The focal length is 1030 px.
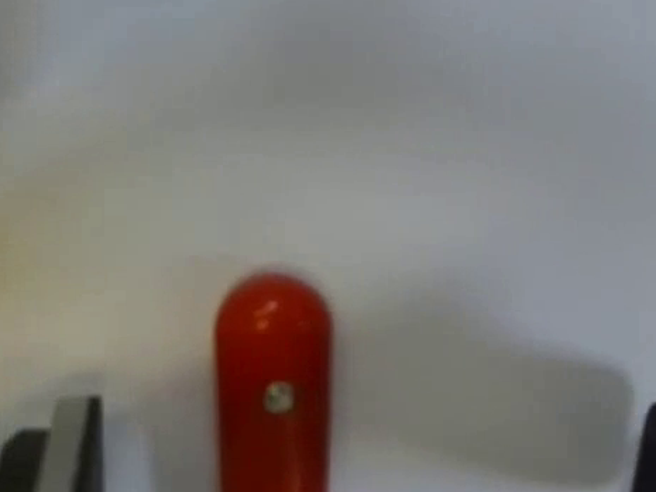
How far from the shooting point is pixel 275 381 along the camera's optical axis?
158 millimetres

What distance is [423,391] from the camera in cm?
17.1

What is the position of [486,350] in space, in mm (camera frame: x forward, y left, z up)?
(170, -25, -17)

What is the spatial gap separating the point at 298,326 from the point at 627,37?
6.3 centimetres

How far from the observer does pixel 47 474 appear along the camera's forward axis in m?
0.13

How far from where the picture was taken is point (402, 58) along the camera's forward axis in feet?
0.52

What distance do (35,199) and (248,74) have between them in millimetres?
39

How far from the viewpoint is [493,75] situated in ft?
0.53

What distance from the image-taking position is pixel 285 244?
0.539ft

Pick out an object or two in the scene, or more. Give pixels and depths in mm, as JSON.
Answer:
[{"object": "red handle", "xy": [275, 465], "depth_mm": 161}]

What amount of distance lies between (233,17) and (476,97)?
0.124ft

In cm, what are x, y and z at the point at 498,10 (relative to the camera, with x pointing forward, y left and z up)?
(15.8, -2.4, 3.4)

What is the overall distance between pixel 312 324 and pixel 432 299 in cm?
2.1

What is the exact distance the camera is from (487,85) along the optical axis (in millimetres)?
161

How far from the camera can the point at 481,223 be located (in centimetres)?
16.5
